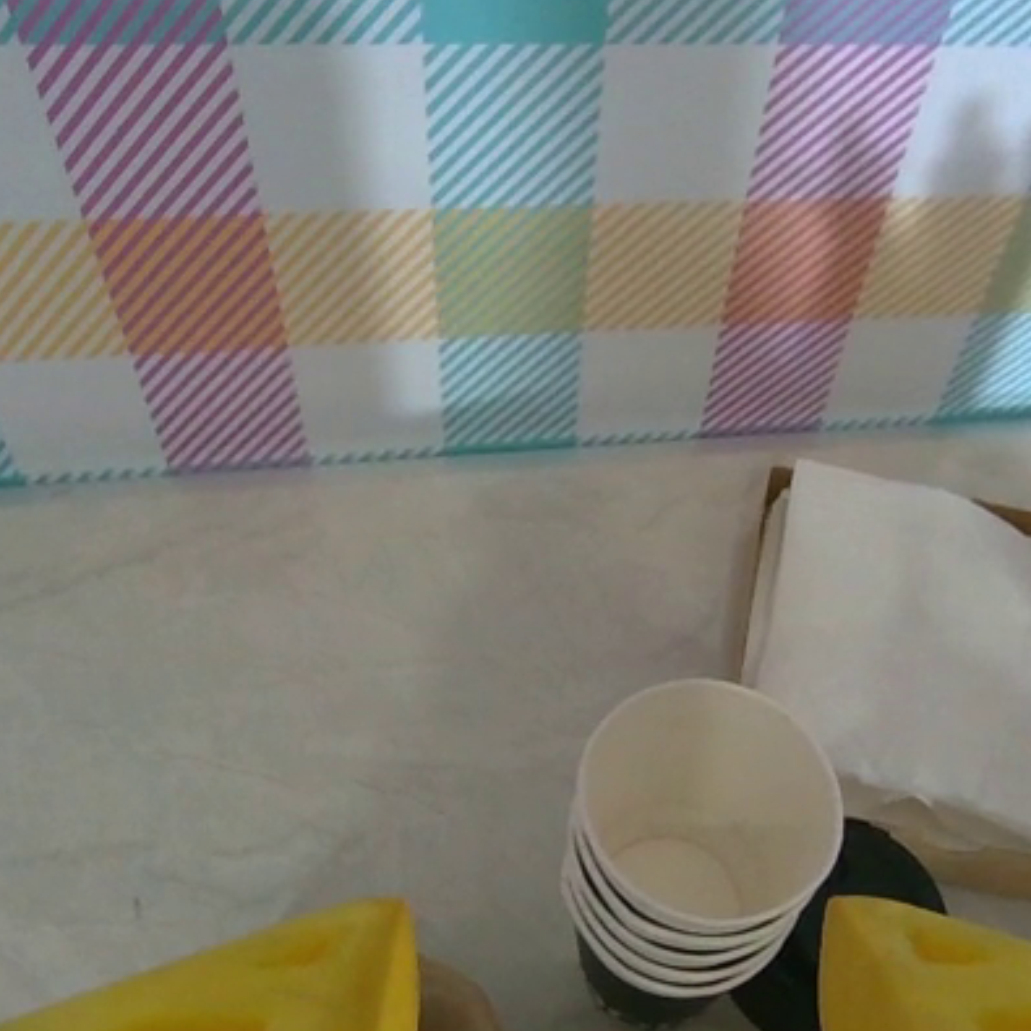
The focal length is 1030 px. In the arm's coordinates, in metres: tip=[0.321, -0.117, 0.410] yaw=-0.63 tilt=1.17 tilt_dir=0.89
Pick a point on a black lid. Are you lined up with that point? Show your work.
Black lid: at (875, 865)
Where the gripper would land, going straight down: below the image
Gap right in the image ≈ 0.150 m
Gap up in the image ≈ 0.158 m
Image right, in the arm's axes = (cos(yaw), sin(yaw)) = (cos(-0.63), sin(-0.63)) = (0.808, -0.589)
Image up, in the arm's axes = (-sin(yaw), cos(yaw)) = (0.589, 0.808)
Move = gap right × image right + gap up × image up = 0.150 × (0.808, -0.589) + 0.158 × (0.589, 0.808) = (0.214, 0.039) m
Target = tip + move = (0.321, -0.117) + (0.214, 0.039) = (0.535, -0.078) m
Distance to move = √(0.214² + 0.039²) = 0.218 m
Lined up (within 0.02 m)? 0.218 ≥ 0.02, so no
